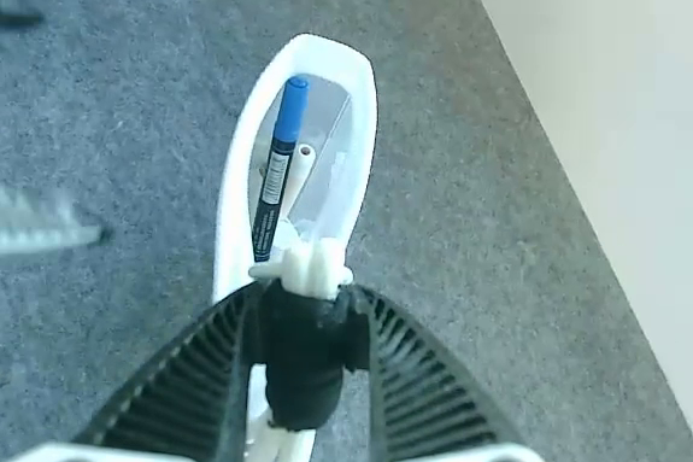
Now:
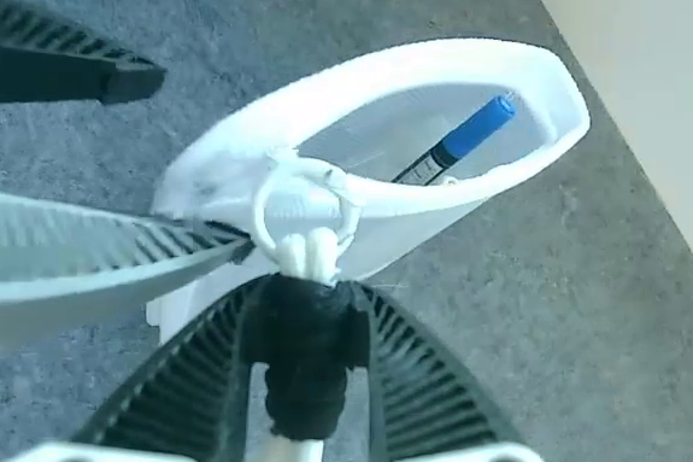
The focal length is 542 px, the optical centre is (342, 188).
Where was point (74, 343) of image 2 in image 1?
[70, 338]
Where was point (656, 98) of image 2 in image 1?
[610, 172]
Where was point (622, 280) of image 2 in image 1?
[570, 333]
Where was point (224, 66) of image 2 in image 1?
[233, 104]
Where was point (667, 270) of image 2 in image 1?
[611, 329]
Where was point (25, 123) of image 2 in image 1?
[51, 136]
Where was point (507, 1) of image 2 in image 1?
[487, 74]
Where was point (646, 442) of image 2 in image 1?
out of view
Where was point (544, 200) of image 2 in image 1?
[505, 254]
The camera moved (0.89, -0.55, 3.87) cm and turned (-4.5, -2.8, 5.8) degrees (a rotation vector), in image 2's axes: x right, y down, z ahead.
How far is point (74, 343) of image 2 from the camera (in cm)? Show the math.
In image 1: (70, 338)
Lens distortion: small
Corrected for the turn = (70, 338) rotated by (4.5, 2.8, -5.8) degrees = (121, 314)
Shift in x = 121 − 74 = 47 px
Pixels from centre = 121 − 342 = -221 px
Depth = (focal length × move right − pixels from centre × move ahead) / shift = (542 × 0.89 − (-221) × 3.87) / 47 = (482.38 − (-855.27)) / 47 = 1337.65 / 47 = 28.5 cm
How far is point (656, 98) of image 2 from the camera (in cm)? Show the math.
In image 1: (610, 172)
Lens distortion: small
Corrected for the turn = (610, 172) rotated by (4.5, 2.8, -5.8) degrees = (641, 99)
Shift in x = 641 − 656 = -15 px
Pixels from centre = 641 − 342 = 299 px
Depth = (focal length × move right − pixels from centre × move ahead) / shift = (542 × 0.89 − 299 × 3.87) / (-15) = (482.38 − 1157.13) / (-15) = -674.75 / (-15) = 45.0 cm
